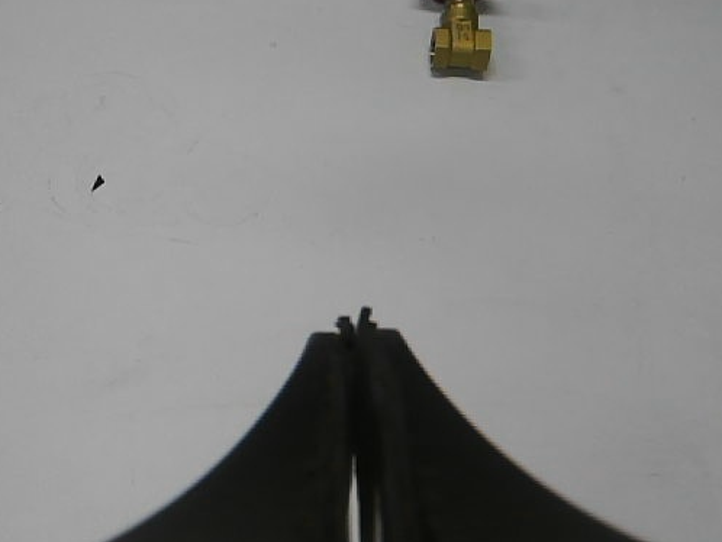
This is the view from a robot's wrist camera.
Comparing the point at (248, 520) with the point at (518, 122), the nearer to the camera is the point at (248, 520).
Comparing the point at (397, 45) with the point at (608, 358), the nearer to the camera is the point at (608, 358).
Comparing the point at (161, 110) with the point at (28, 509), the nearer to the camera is the point at (28, 509).
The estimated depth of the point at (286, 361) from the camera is 13.3 in.
